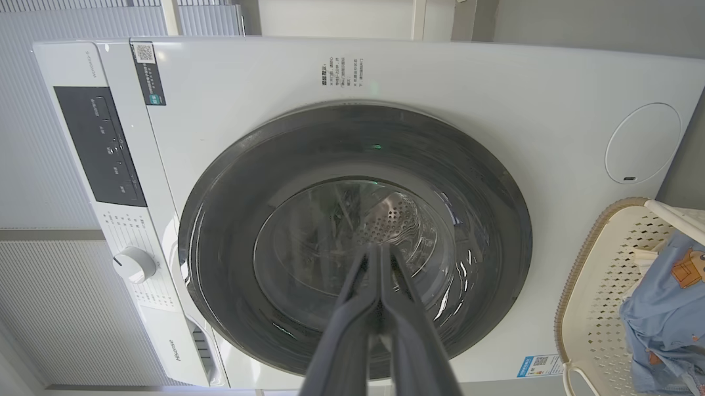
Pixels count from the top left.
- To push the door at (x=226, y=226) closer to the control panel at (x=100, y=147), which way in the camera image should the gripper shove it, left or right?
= left
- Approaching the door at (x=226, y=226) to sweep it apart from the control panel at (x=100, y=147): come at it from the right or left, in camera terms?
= left
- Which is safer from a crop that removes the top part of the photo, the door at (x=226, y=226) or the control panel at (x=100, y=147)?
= the door
